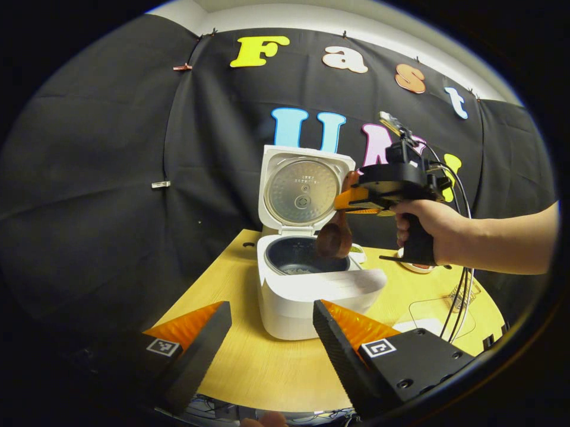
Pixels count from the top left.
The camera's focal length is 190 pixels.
### what depth is the spot at pixel <399, 280> at
Use mm. Leave out the unit.
585

### How far does the camera sit from the white rice cooker at <305, 296>? Use mm. Leave out the unit.
256

### Report the depth value at the spot at pixel <115, 257>. Use mm. Leave out the unit.
533

